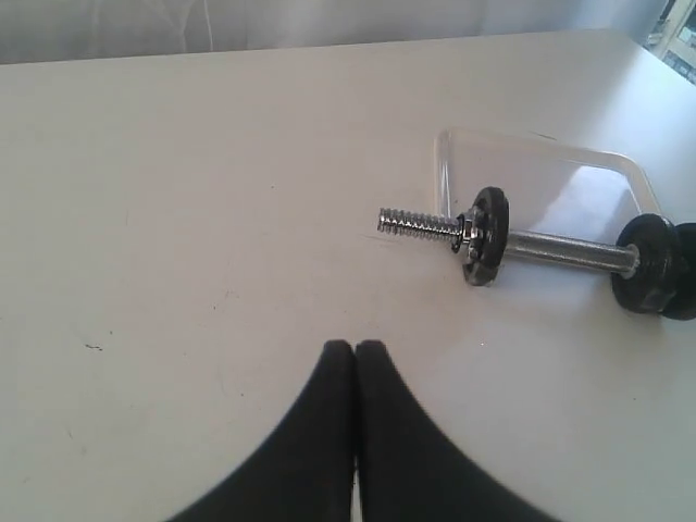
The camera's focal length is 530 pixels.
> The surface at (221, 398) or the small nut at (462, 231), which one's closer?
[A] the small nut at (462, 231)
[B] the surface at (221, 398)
B
